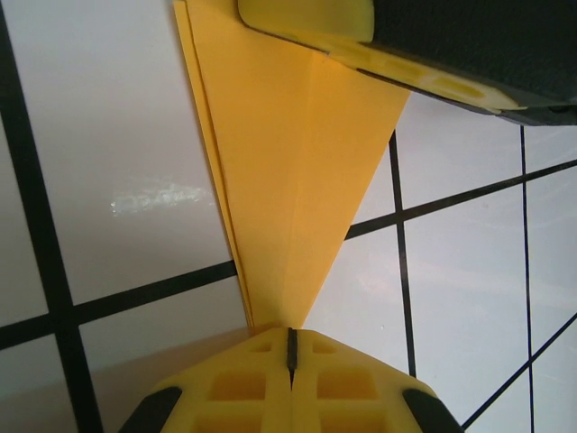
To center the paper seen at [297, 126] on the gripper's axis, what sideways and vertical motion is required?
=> Right 0 in, up 2 in
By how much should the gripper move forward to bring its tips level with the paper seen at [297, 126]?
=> 1 in
